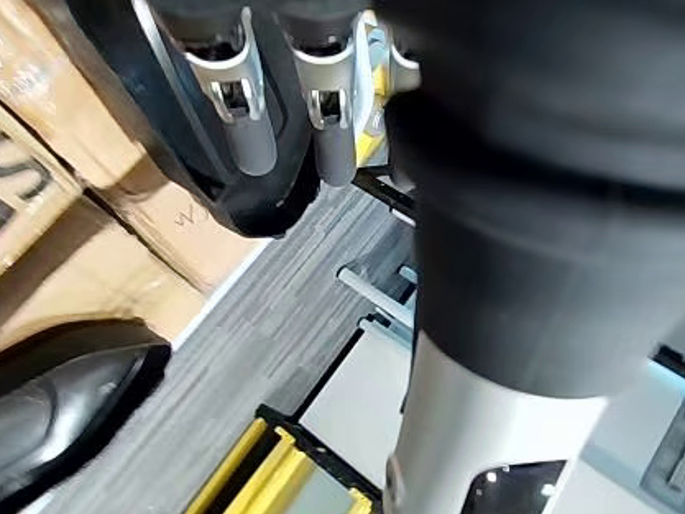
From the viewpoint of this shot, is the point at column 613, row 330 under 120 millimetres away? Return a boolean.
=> True
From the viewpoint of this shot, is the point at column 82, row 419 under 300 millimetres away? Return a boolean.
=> False
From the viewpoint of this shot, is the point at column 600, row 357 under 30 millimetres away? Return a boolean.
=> False
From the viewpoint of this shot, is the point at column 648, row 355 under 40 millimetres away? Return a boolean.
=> False
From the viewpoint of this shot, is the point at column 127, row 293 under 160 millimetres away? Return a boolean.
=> False
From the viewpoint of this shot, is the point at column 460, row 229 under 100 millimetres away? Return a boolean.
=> True
